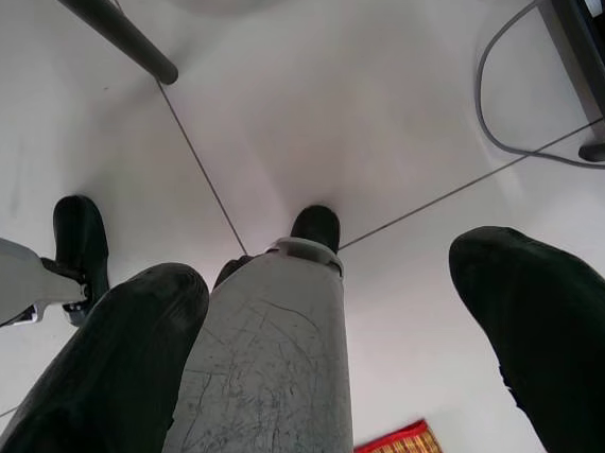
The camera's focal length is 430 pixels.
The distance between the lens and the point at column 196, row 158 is 0.61 m.
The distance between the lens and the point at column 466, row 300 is 0.10 m.
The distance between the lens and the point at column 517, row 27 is 0.60 m.
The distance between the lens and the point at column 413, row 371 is 0.62 m.
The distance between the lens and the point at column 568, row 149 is 0.60 m.
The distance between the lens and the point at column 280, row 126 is 0.61 m.
